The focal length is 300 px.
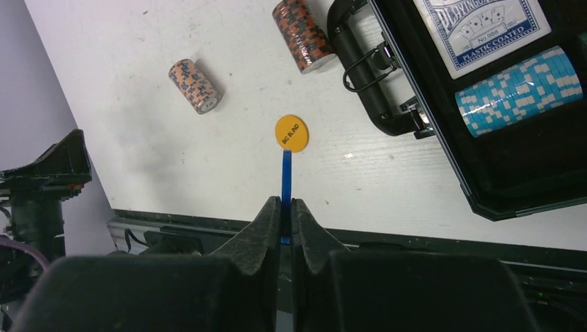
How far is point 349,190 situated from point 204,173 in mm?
260

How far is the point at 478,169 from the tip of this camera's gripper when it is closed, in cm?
18.1

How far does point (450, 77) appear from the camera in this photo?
0.243 m

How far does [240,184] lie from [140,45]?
0.281 meters

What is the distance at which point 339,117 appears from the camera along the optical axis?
1.108 ft

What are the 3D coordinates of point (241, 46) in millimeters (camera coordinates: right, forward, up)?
(-62, 378, 150)

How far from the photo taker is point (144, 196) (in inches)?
25.58

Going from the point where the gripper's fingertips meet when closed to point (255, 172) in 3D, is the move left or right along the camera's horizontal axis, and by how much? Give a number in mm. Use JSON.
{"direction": "left", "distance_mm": 49}

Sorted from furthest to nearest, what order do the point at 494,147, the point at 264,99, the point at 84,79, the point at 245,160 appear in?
the point at 84,79 → the point at 245,160 → the point at 264,99 → the point at 494,147

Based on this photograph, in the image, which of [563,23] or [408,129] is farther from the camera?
[408,129]

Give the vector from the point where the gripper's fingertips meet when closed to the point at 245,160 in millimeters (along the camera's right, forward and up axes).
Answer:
(-64, 293, 25)

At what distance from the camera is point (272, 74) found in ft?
1.203

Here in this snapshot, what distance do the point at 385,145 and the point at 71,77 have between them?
2.252ft

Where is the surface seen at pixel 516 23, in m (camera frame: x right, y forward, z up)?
(0.159, 0.210, 0.101)

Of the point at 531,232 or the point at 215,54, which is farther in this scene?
the point at 215,54

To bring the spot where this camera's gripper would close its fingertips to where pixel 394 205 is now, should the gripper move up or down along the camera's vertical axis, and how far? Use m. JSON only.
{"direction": "down", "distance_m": 0.027}

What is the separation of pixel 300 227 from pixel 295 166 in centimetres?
29.3

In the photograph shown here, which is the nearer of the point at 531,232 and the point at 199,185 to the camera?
the point at 531,232

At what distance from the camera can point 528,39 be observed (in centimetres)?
20.9

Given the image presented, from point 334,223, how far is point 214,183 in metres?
0.218

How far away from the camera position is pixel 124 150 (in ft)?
2.064

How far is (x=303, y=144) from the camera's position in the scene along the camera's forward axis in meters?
0.373

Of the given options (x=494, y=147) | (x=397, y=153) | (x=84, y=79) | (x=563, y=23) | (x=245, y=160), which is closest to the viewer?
(x=563, y=23)

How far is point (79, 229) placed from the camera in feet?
2.478

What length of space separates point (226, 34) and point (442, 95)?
0.276 m

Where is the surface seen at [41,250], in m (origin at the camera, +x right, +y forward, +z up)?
(-0.344, 0.408, -0.117)

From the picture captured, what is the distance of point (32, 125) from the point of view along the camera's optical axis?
684 millimetres
